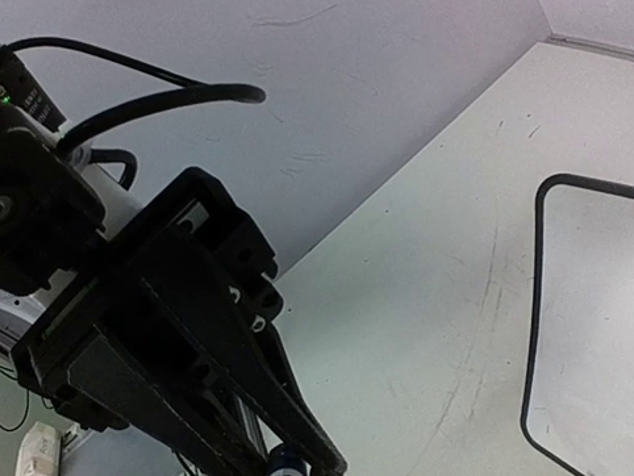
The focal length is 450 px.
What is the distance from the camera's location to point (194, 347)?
0.407ft

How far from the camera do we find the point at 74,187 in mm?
98

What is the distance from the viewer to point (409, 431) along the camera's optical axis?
398mm

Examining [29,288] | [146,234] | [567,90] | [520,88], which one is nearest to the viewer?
[29,288]

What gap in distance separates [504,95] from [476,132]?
87 mm

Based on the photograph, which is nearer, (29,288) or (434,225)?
(29,288)

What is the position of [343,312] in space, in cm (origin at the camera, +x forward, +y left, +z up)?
(56.6, -3.4, -9.3)

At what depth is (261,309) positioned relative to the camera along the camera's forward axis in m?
0.172

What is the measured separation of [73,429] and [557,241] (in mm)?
958

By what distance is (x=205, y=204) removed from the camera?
157 millimetres

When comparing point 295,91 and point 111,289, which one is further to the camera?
point 295,91

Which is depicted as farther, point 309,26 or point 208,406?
point 309,26

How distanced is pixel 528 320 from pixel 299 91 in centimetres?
41.9

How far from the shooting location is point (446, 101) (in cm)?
69.0

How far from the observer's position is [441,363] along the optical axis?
0.428m

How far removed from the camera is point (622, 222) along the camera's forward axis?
19.8 centimetres

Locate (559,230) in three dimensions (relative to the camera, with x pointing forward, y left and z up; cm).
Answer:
(23.8, -14.1, 0.6)

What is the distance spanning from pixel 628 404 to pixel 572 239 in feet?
0.348

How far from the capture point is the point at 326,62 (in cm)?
60.6

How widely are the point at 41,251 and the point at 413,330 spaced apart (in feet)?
1.401

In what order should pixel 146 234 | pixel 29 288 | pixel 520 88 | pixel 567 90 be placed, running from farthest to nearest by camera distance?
pixel 520 88, pixel 567 90, pixel 146 234, pixel 29 288

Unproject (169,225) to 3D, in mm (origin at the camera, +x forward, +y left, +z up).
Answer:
(139, 47, 4)

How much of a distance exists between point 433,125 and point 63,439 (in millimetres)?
967
